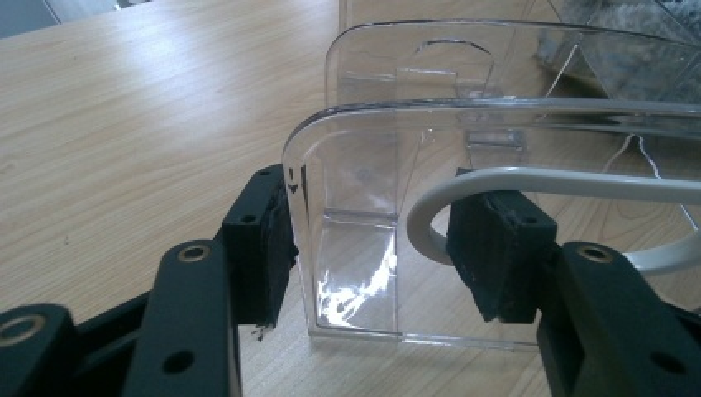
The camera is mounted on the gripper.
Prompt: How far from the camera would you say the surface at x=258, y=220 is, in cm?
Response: 7.8 centimeters

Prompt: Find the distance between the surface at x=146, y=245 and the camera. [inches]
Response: 8.5 inches

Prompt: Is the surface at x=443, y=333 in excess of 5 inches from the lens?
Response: Yes

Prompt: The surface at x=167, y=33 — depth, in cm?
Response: 36.8 centimeters

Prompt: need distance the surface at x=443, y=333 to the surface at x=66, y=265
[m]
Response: 0.216 meters

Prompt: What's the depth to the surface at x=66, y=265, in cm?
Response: 20.6 centimeters

